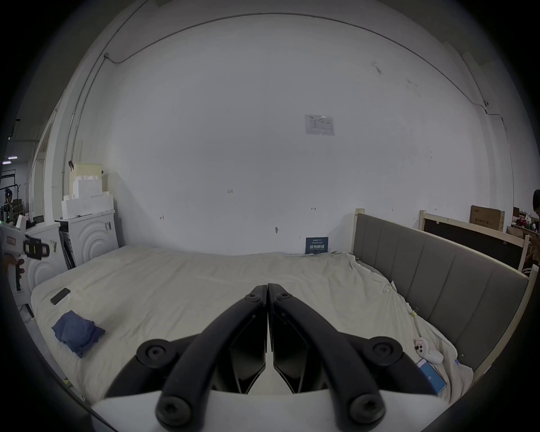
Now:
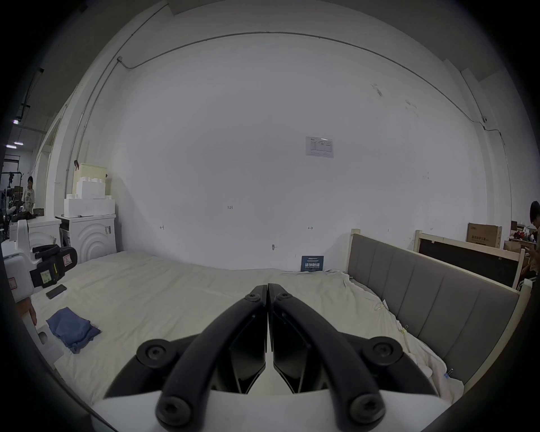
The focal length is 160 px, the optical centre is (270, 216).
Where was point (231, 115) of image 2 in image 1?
[225, 98]
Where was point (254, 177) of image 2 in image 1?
[253, 159]
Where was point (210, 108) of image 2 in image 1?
[203, 93]
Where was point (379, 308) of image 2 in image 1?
[387, 289]
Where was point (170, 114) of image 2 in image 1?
[162, 102]
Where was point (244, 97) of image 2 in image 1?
[237, 78]
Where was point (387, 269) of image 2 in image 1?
[394, 249]
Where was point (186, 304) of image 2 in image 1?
[190, 295]
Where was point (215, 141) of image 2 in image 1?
[211, 125]
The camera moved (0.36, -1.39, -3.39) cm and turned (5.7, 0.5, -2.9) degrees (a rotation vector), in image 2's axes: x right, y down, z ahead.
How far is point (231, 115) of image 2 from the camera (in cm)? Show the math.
In image 1: (225, 98)
Lens distortion: too large to triangulate
Estimated depth ≈ 114.8 cm
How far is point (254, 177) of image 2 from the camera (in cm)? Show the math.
In image 1: (253, 159)
Lens distortion: small
Without the rotation = (253, 159) rotated by (-5.7, -0.5, 2.9) degrees = (255, 176)
Parallax in x = 255 - 254 = 1 px, too small to triangulate
Estimated depth ≈ 117.1 cm
